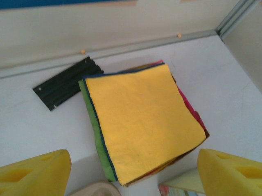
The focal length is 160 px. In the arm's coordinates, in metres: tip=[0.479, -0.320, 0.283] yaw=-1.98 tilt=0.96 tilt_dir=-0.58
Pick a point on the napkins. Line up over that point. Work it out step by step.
Napkins: at (143, 122)
Spot straight below the gripper: (105, 174)
Offset right in the image ~ 0.067 m
Offset up in the image ~ 0.094 m
Image right, in the arm's axes = (cos(yaw), sin(yaw)) = (cos(-1.98), sin(-1.98)) = (-0.398, -0.917)
Image up, in the arm's axes = (-sin(yaw), cos(yaw)) = (0.917, -0.398)
Move = offset right * image right + offset up * image up = 0.067 * (-0.398, -0.917) + 0.094 * (0.917, -0.398) = (0.060, -0.099) m
Goal = tip + move = (0.479, -0.320) + (0.060, -0.099) = (0.539, -0.419) m
Distance to move = sqrt(0.060**2 + (-0.099)**2) = 0.116 m
Lined up to begin with (within 0.02 m)? 0.116 >= 0.02, so no
